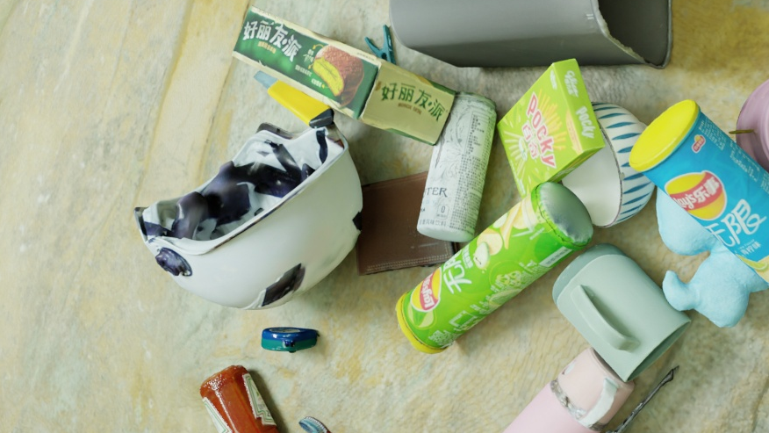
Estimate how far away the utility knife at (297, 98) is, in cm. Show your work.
Edges: (254, 77), (333, 123)
Actual span across the view ~ 10.3 cm
Span in the image = sqrt((333 - 254)**2 + (123 - 77)**2) = 91 px
Focal length ~ 810 px
Distance from the camera = focal length * actual span / span in the image = 810 * 10.3 / 91 = 91.7 cm
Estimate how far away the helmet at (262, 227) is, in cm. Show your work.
Edges: (157, 265), (346, 141)
Actual span across the view ~ 23.8 cm
Span in the image = sqrt((346 - 157)**2 + (265 - 141)**2) = 226 px
Distance from the camera = focal length * actual span / span in the image = 810 * 23.8 / 226 = 85.3 cm
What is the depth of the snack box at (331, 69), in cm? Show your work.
Edges: (239, 31), (445, 122)
Actual span across the view ~ 23.5 cm
Span in the image = sqrt((445 - 239)**2 + (122 - 31)**2) = 225 px
Distance from the camera = focal length * actual span / span in the image = 810 * 23.5 / 225 = 84.6 cm
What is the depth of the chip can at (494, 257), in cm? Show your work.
Edges: (403, 333), (582, 202)
Actual span across the view ~ 21.4 cm
Span in the image = sqrt((582 - 403)**2 + (333 - 202)**2) = 222 px
Distance from the camera = focal length * actual span / span in the image = 810 * 21.4 / 222 = 78.1 cm
